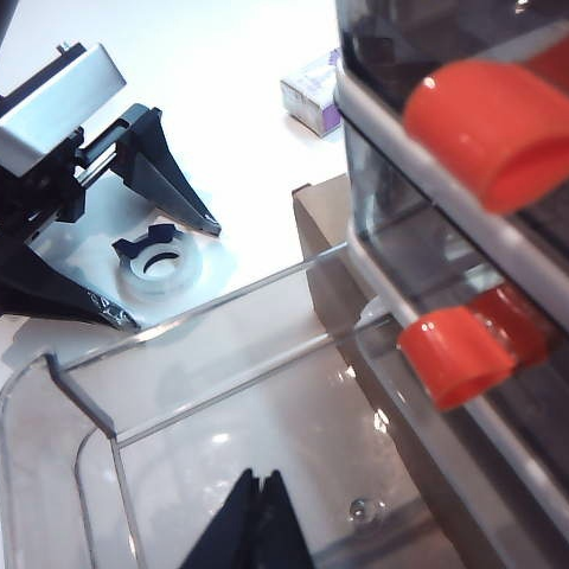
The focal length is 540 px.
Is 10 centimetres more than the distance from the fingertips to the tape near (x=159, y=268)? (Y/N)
N
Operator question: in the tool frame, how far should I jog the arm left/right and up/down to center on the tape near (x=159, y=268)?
left 9.5 centimetres, then down 9.1 centimetres
